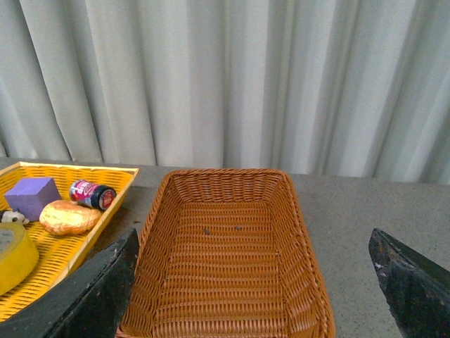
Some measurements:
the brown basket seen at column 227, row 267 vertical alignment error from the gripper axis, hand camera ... down 261mm
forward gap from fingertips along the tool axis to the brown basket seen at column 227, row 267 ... 213mm
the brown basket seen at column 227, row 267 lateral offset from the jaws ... left 5mm
